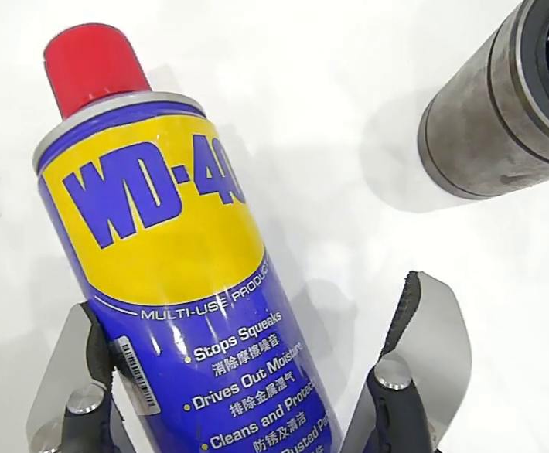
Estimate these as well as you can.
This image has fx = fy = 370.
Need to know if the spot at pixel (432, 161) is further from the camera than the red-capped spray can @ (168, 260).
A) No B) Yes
B

